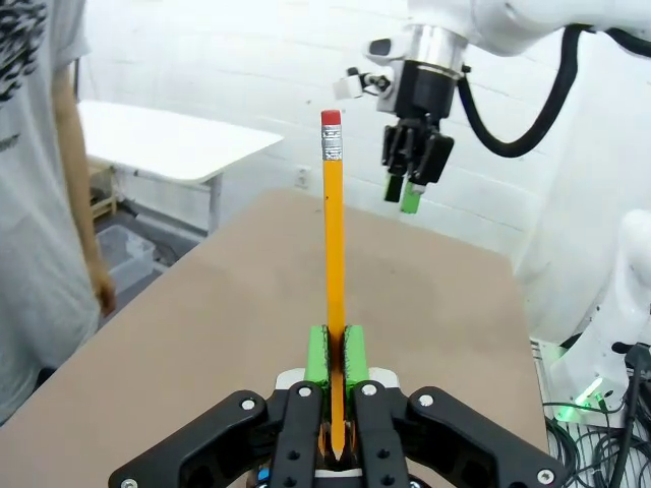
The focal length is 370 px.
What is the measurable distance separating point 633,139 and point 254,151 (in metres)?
1.57

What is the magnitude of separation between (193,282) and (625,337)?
753mm

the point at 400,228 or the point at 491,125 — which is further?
the point at 491,125

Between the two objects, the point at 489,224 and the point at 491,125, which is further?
the point at 489,224

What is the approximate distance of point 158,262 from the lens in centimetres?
180.4

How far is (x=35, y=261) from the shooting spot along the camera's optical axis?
1.249 feet

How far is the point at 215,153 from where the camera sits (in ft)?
3.25

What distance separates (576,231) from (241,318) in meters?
1.61

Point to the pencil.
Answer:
(333, 306)

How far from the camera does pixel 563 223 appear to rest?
1453mm

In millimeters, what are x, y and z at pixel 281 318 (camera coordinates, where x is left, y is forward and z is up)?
(60, 500, -96)

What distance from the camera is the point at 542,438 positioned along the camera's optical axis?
37.4 centimetres

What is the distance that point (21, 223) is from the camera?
34.8 cm

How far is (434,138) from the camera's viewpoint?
377mm

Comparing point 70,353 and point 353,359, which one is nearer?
point 353,359

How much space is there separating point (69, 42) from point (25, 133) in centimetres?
15.8

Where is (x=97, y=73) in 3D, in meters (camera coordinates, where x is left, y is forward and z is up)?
(1.413, 1.794, 1.089)

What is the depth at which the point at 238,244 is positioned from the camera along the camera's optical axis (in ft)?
2.10
